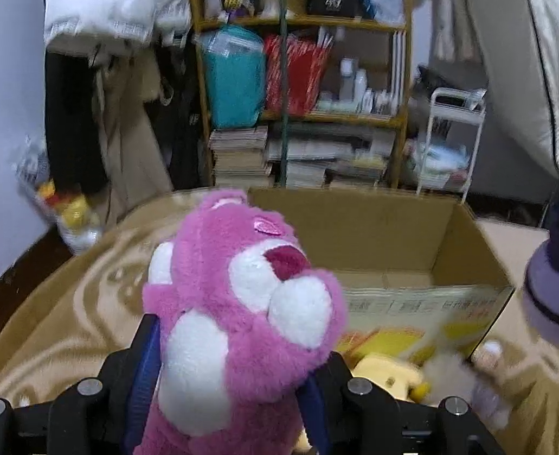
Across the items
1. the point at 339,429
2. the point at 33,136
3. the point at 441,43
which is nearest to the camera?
the point at 339,429

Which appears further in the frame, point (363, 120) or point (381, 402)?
point (363, 120)

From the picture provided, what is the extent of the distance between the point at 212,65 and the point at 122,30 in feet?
1.16

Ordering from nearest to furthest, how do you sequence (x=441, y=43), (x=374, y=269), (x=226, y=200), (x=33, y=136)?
(x=226, y=200) → (x=374, y=269) → (x=33, y=136) → (x=441, y=43)

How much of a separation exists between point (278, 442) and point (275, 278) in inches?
2.04

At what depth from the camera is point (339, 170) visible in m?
1.18

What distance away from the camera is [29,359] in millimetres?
275

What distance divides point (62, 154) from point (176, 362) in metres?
1.01

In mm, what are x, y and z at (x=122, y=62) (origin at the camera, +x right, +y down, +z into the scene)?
(-468, -523, 870)

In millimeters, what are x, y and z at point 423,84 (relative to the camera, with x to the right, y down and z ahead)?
(471, -444, 926)

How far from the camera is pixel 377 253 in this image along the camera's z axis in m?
0.39

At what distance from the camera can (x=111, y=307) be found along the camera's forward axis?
0.35 m

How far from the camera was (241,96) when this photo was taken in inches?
39.33

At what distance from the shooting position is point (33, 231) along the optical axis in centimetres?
99.3

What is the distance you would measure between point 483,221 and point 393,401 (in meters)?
0.60

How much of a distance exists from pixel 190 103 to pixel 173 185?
0.31m

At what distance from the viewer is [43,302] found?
0.40 meters

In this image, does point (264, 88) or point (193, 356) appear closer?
point (193, 356)

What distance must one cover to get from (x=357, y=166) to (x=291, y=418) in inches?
45.26

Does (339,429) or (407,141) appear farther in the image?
(407,141)

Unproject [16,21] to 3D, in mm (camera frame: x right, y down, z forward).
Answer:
(-850, -728, 707)

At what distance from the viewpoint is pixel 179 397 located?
9.0 centimetres

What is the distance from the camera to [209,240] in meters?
0.10
